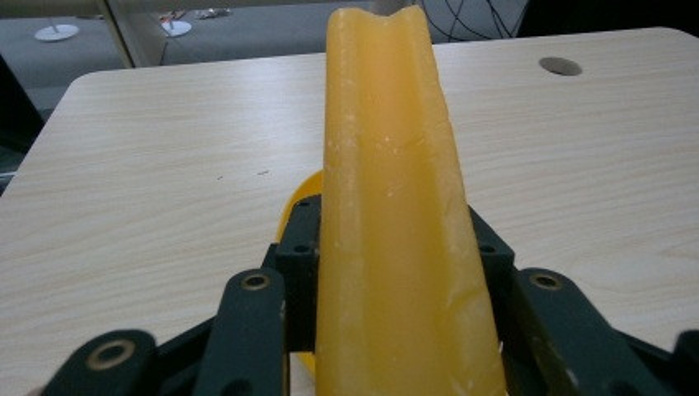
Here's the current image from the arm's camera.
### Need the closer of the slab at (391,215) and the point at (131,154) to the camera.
slab at (391,215)

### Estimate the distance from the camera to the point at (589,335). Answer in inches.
2.2

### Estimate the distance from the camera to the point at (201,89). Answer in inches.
14.6

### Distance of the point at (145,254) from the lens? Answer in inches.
8.8

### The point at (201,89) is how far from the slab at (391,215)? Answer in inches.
13.9

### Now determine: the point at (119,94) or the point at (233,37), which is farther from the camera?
point at (233,37)

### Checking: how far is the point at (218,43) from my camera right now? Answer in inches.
66.3

